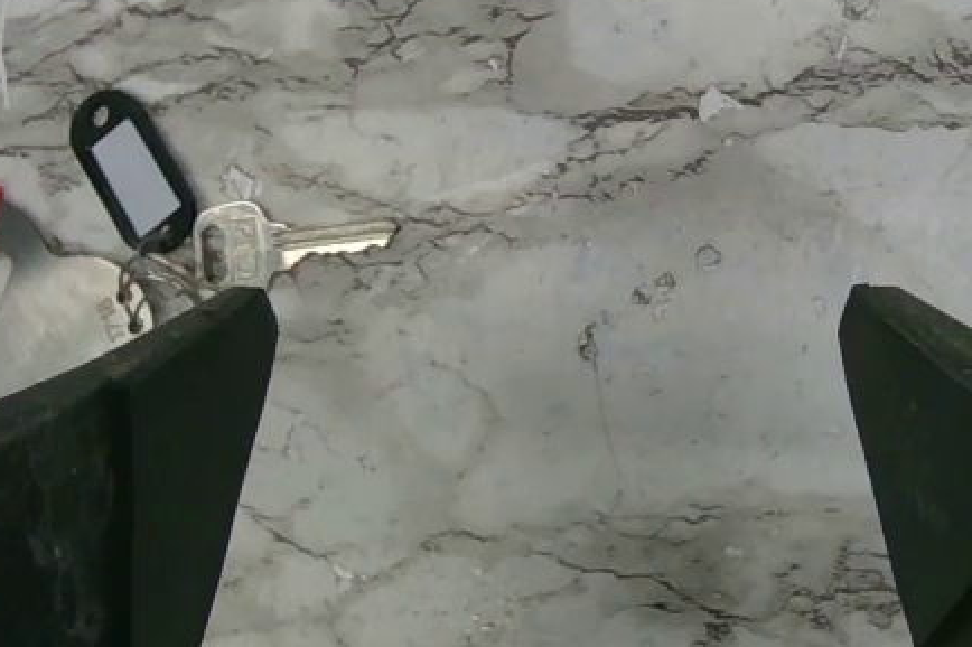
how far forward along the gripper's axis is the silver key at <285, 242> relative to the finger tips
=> Roughly 0.066 meters.
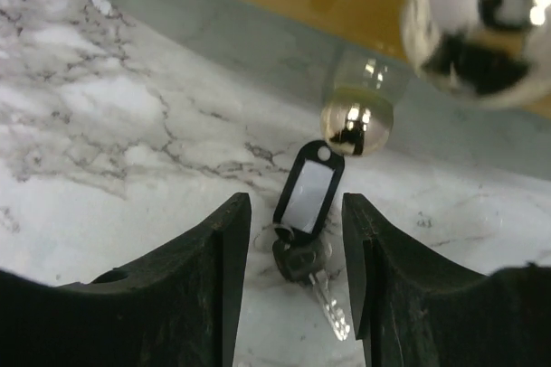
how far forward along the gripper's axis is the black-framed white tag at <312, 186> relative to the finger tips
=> Roughly 0.020 meters.
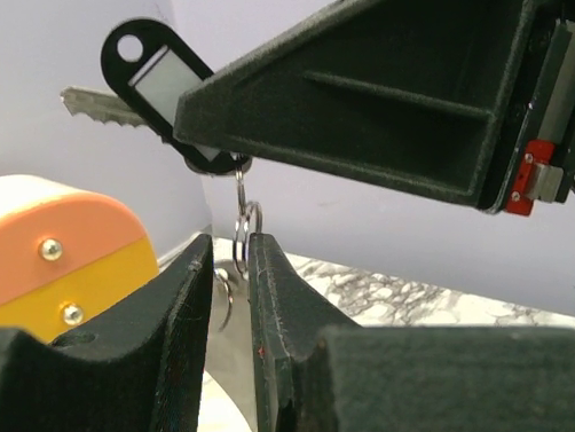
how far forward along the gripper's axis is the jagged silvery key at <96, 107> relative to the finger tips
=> Roughly 0.022 meters.
